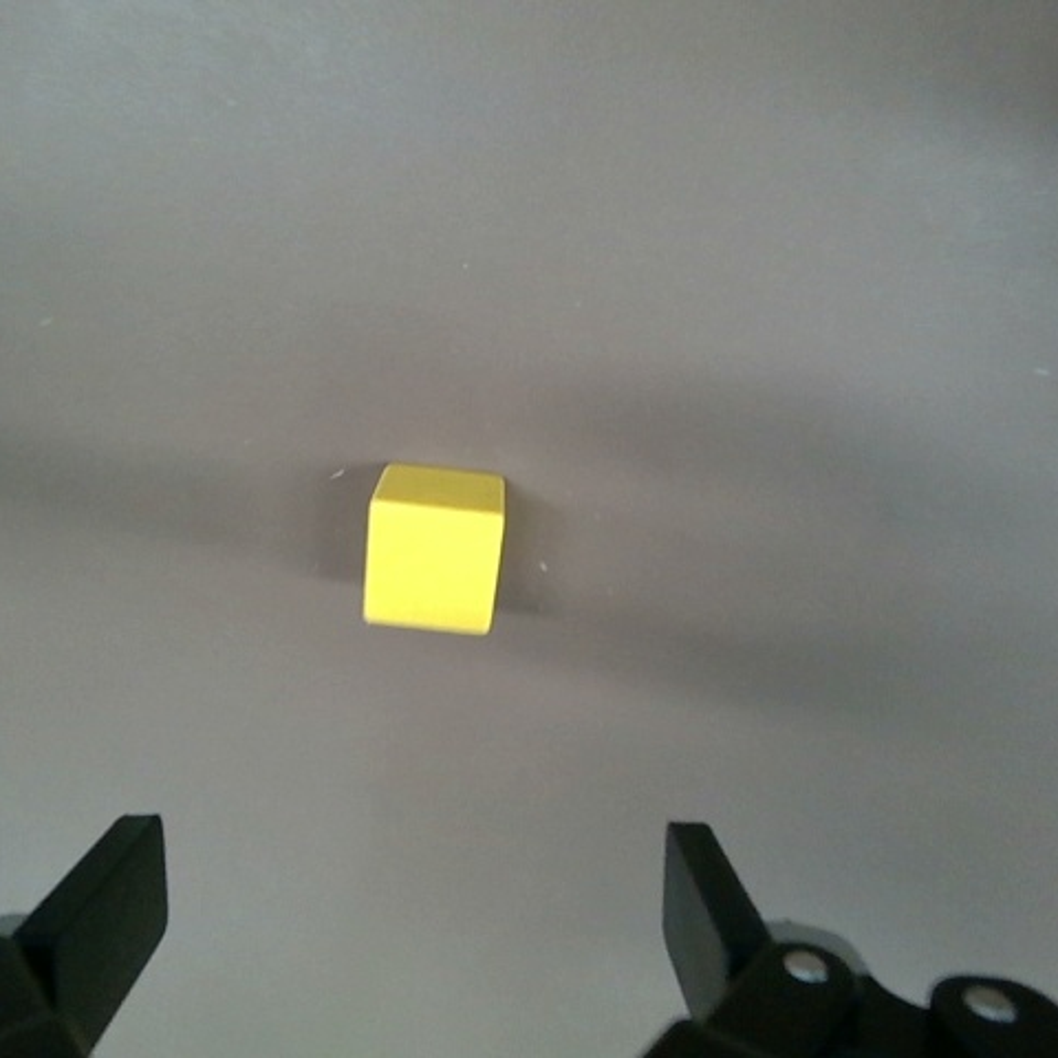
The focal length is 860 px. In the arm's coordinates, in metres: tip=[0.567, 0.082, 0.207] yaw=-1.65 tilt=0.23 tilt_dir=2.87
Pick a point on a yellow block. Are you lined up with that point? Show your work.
Yellow block: at (437, 519)
Where the gripper would land: (464, 547)
Error right in the picture ≈ -0.010 m
Error up in the picture ≈ 0.011 m
Picture right, in the arm's axes = (cos(yaw), sin(yaw)) = (cos(-1.65), sin(-1.65)) = (-0.079, -0.997)
Picture up, in the arm's axes = (-sin(yaw), cos(yaw)) = (0.997, -0.079)
Move = error right · picture right + error up · picture up = -0.010 · (-0.079, -0.997) + 0.011 · (0.997, -0.079) = (0.012, 0.009) m
New position = tip + move = (0.567, 0.082) + (0.012, 0.009) = (0.579, 0.091) m
Distance to move = √(0.012² + 0.009²) = 0.015 m
Lined up (within 0.02 m)? 0.015 < 0.02, so yes
